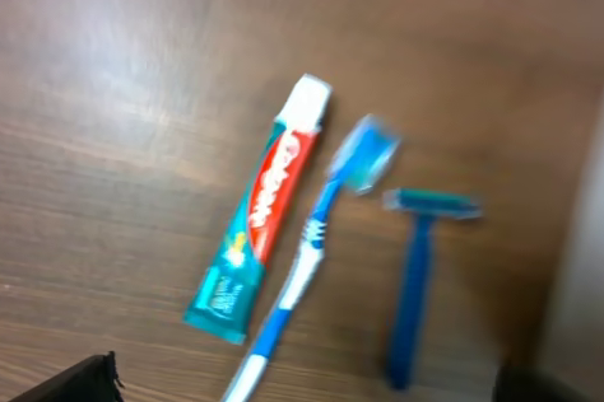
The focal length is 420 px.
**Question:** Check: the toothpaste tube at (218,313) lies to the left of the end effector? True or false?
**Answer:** true

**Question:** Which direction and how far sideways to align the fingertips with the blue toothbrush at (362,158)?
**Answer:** 1.1 inches right

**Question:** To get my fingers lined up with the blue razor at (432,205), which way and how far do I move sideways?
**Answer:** 2.5 inches right

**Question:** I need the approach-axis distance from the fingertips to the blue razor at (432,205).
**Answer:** approximately 5.0 inches

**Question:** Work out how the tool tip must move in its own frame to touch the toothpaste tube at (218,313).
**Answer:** 1.9 inches left, then 2.7 inches down, then 4.4 inches forward

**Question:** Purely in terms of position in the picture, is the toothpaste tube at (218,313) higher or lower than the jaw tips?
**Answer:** higher

